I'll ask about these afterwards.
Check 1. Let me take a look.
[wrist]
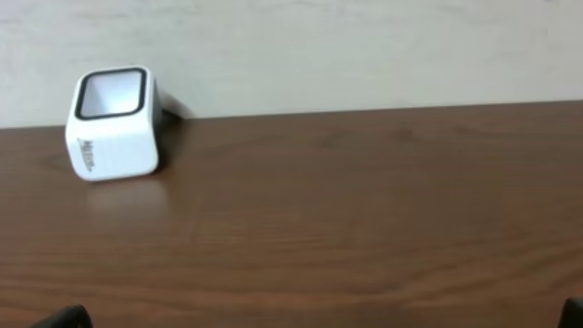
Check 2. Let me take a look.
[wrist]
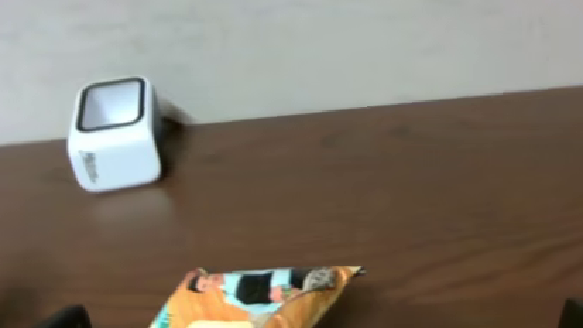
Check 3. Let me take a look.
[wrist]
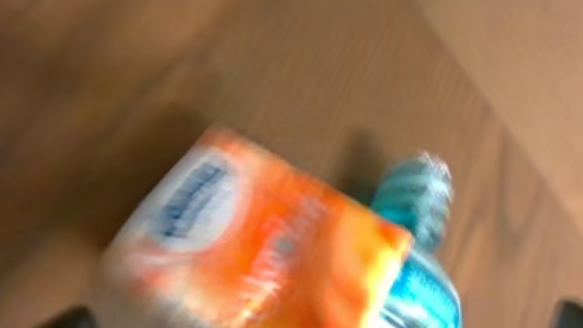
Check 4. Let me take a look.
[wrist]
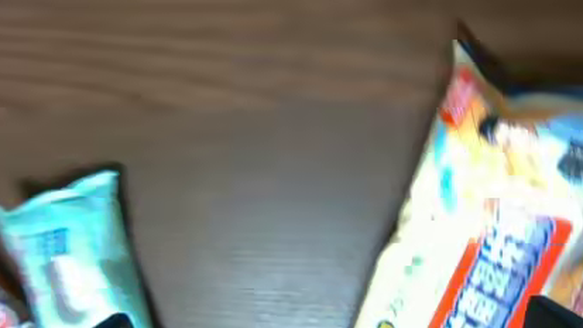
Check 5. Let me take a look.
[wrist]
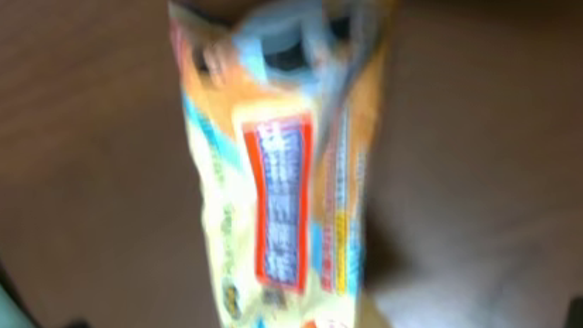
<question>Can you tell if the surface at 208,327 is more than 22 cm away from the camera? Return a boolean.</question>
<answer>True</answer>
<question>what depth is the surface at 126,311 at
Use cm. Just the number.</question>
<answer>30.8</answer>
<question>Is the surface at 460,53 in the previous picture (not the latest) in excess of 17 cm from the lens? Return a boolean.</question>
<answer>True</answer>
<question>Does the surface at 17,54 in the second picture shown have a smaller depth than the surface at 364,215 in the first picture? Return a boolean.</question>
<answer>False</answer>
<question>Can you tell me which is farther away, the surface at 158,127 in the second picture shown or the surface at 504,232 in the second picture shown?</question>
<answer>surface at 158,127 in the second picture shown</answer>
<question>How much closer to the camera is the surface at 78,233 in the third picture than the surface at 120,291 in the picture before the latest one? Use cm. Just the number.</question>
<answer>14.7</answer>
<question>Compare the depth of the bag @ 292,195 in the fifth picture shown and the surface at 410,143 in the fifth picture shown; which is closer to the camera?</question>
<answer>bag @ 292,195 in the fifth picture shown</answer>
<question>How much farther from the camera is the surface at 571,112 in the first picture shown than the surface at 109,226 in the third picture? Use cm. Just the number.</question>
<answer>39.3</answer>
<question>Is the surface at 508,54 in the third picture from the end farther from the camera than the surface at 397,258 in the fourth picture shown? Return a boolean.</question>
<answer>True</answer>
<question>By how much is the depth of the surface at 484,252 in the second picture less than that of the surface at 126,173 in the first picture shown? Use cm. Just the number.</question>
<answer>15.2</answer>
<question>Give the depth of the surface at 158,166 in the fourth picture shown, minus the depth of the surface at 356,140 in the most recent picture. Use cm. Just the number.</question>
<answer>11.1</answer>
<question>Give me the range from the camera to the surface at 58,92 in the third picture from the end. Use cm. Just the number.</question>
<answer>15.3</answer>
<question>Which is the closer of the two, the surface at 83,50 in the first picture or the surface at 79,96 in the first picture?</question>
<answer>surface at 79,96 in the first picture</answer>
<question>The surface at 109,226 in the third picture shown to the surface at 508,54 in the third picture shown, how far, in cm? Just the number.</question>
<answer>27.2</answer>
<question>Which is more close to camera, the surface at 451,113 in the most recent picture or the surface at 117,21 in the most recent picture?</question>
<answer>surface at 451,113 in the most recent picture</answer>
